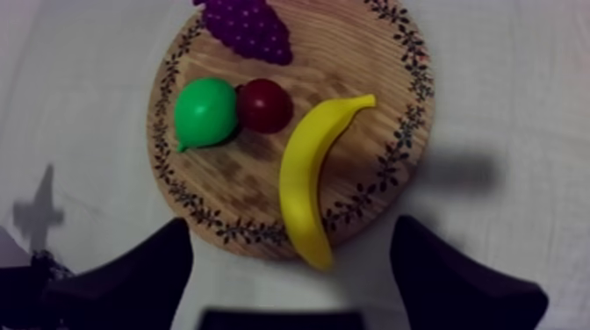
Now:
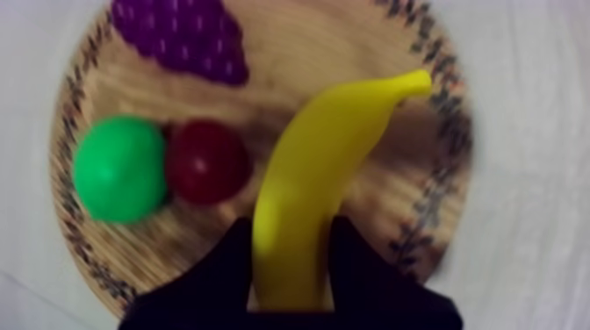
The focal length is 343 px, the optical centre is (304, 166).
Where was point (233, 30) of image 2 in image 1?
[282, 30]
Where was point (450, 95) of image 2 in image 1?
[419, 64]
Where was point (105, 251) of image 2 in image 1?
[183, 174]
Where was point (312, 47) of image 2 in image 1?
[332, 40]
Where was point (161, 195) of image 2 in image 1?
[232, 126]
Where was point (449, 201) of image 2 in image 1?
[419, 130]
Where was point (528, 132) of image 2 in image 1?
[481, 90]
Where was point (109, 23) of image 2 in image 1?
[199, 27]
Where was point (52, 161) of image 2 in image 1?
[149, 117]
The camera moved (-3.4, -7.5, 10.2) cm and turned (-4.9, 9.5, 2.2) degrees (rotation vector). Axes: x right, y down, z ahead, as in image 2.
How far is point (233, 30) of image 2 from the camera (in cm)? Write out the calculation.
In image 1: (282, 30)
Lens distortion: too large to triangulate
Depth ≈ 19.2 cm
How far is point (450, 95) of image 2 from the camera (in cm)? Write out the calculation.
In image 1: (419, 64)
Lens distortion: too large to triangulate
Depth ≈ 18.0 cm
